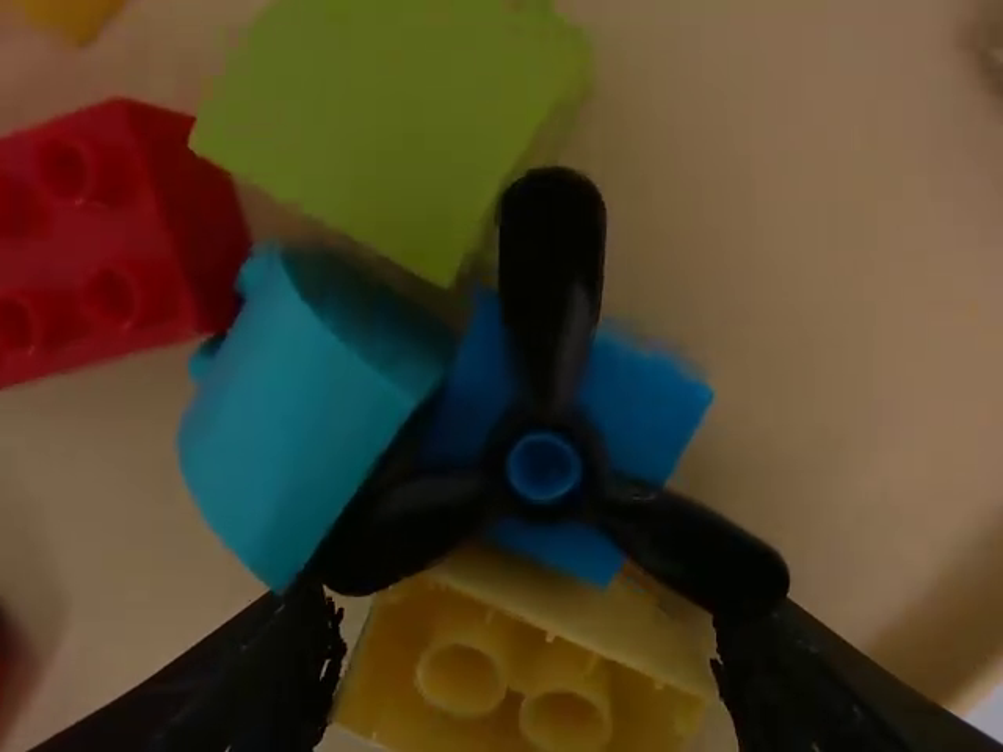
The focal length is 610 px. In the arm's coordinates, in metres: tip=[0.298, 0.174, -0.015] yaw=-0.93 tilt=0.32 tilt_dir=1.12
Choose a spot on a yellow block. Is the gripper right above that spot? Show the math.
Yellow block: at (511, 643)
Where the gripper would land: (518, 603)
Error right in the image ≈ 0.001 m
Error up in the image ≈ 0.001 m
Image right, in the arm's axes = (cos(yaw), sin(yaw)) = (cos(-0.93), sin(-0.93)) = (0.598, -0.802)
Image up, in the arm's axes = (-sin(yaw), cos(yaw)) = (0.802, 0.598)
Move = error right * image right + error up * image up = 0.001 * (0.598, -0.802) + 0.001 * (0.802, 0.598) = (0.001, 0.000) m
Goal = tip + move = (0.298, 0.174) + (0.001, 0.000) = (0.299, 0.174) m
Distance to move = sqrt(0.001^2 + 0.000^2) = 0.001 m
Lined up (within 0.02 m)? 0.001 < 0.02, so yes
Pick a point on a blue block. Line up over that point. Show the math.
Blue block: at (651, 406)
Where the gripper would land: (518, 603)
Error right in the image ≈ 0.019 m
Error up in the image ≈ 0.033 m
Image right, in the arm's axes = (cos(yaw), sin(yaw)) = (cos(-0.93), sin(-0.93)) = (0.598, -0.802)
Image up, in the arm's axes = (-sin(yaw), cos(yaw)) = (0.802, 0.598)
Move = error right * image right + error up * image up = 0.019 * (0.598, -0.802) + 0.033 * (0.802, 0.598) = (0.038, 0.004) m
Goal = tip + move = (0.298, 0.174) + (0.038, 0.004) = (0.336, 0.178) m
Distance to move = sqrt(0.038^2 + 0.004^2) = 0.038 m
Already lined up (within 0.02 m)? 0.038 >= 0.02, so no
